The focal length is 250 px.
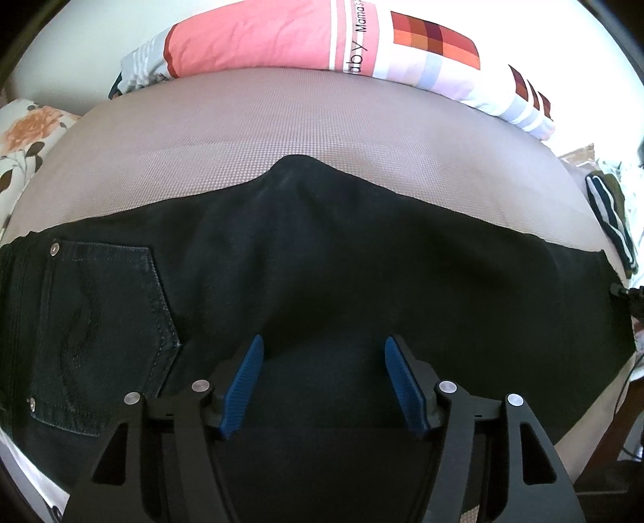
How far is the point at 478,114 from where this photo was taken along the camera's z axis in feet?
1.09

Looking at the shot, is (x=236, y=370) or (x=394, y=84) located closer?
(x=236, y=370)

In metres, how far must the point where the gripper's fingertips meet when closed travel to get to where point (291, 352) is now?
0.02

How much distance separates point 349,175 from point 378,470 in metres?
0.18

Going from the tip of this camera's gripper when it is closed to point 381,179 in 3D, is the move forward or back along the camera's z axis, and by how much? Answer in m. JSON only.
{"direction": "forward", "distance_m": 0.059}

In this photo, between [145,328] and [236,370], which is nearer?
[236,370]

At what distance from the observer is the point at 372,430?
9.9cm

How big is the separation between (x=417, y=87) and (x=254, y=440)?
0.51 metres

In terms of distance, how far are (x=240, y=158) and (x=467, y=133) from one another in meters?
0.31

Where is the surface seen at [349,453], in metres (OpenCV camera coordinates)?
(0.013, 0.084, 0.092)

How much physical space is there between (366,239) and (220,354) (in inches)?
4.06

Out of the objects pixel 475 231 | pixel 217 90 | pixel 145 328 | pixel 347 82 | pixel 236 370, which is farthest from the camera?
pixel 347 82

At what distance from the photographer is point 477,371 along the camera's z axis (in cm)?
12.2

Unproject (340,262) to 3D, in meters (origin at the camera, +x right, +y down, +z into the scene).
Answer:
(0.010, -0.006, 0.136)

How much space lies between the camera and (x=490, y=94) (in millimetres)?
291

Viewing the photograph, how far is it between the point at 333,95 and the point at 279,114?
0.303 ft

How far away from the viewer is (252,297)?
121 mm

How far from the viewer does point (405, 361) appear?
0.09 meters

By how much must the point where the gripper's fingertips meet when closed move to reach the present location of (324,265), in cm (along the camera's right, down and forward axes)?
(0.1, -3.9, 0.3)

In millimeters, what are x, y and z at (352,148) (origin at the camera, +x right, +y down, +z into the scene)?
(27, -114, 205)

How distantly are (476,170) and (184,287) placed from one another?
29.8cm

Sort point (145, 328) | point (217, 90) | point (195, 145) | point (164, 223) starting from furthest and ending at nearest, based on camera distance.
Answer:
1. point (217, 90)
2. point (195, 145)
3. point (164, 223)
4. point (145, 328)

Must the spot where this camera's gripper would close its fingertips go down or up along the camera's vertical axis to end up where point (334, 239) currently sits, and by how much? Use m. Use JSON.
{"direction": "up", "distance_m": 0.055}

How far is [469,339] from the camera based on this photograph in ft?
0.42

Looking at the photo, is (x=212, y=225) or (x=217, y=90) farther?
(x=217, y=90)

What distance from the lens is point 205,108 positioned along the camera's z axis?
226 mm

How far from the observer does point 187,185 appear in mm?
166
